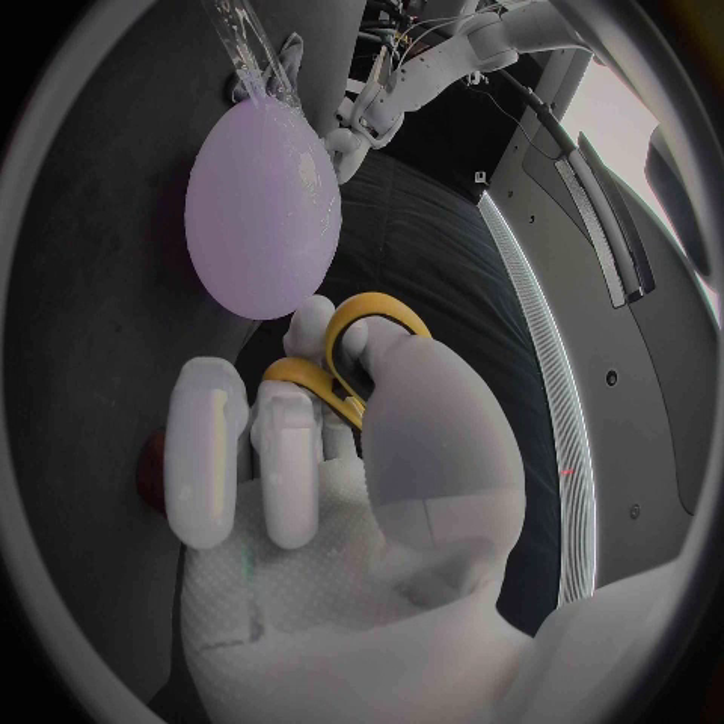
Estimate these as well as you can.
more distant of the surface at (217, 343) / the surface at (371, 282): the surface at (371, 282)
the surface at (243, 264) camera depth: 5 in
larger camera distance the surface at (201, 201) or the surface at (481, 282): the surface at (481, 282)
